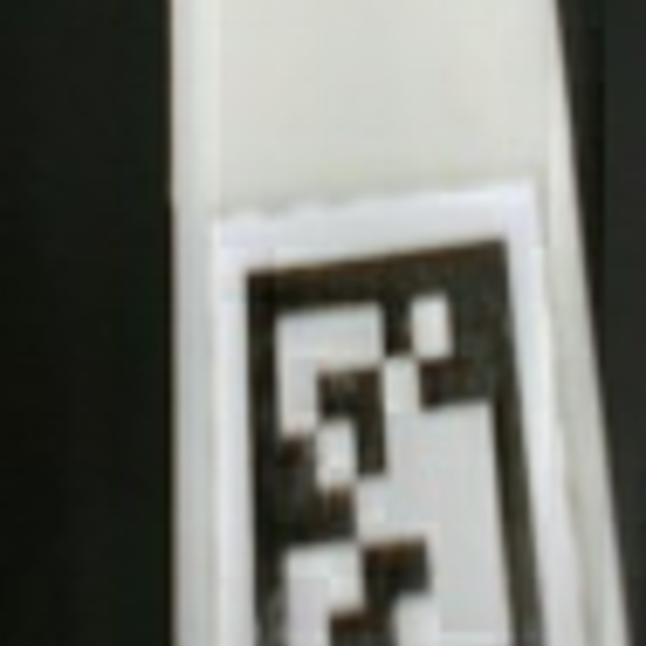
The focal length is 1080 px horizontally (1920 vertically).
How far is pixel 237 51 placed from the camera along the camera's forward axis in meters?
0.088

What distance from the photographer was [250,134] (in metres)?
0.086

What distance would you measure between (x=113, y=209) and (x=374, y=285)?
0.084 metres

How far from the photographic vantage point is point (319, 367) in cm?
8.1

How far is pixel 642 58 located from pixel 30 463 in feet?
0.318

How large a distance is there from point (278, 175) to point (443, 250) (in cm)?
1.3

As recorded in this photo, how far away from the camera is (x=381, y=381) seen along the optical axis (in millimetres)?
81

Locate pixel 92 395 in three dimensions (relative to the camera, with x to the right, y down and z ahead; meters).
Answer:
(-0.032, 0.006, 0.152)

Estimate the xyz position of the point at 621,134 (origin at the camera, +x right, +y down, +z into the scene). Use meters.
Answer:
(0.045, -0.016, 0.163)

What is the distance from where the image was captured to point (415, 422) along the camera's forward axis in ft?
0.263

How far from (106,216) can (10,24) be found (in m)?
0.025

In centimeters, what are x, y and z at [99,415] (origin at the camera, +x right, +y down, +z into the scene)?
(-3.1, 0.7, 15.2)

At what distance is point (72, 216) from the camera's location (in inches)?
6.25

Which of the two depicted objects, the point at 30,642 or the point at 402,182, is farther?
the point at 30,642

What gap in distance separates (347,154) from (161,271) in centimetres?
7.6

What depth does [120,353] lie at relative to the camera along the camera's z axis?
154 mm

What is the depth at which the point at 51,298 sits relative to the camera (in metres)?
0.156

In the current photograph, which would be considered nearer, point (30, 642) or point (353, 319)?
point (353, 319)

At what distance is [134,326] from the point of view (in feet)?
0.508
